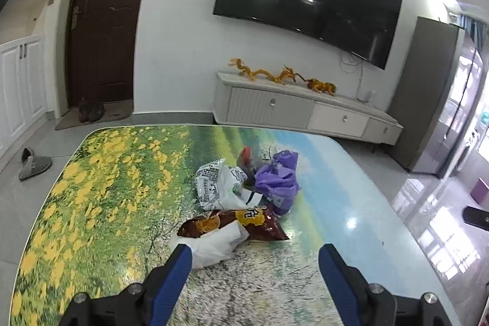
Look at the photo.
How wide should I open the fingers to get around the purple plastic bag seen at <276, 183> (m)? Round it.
0.05 metres
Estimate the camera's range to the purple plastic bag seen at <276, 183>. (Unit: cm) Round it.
23 centimetres
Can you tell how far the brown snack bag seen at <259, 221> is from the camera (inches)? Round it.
8 inches
